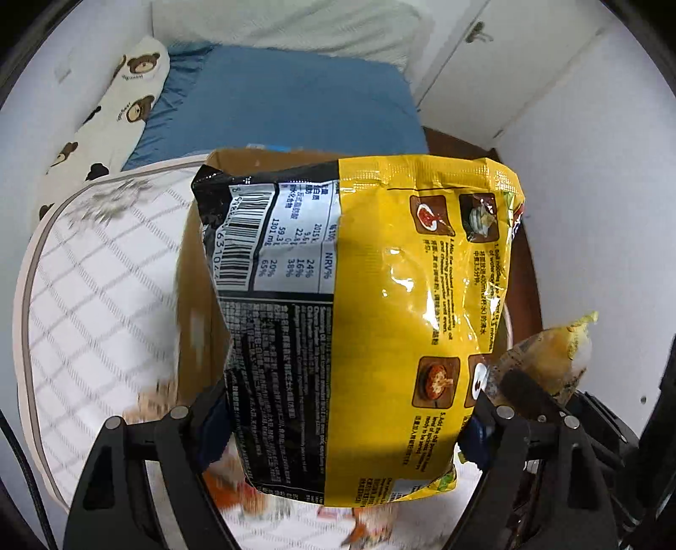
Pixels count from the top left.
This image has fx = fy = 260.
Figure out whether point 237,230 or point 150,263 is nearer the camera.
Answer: Point 237,230
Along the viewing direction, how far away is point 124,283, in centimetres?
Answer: 22.1 cm
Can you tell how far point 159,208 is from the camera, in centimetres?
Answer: 26.4 cm
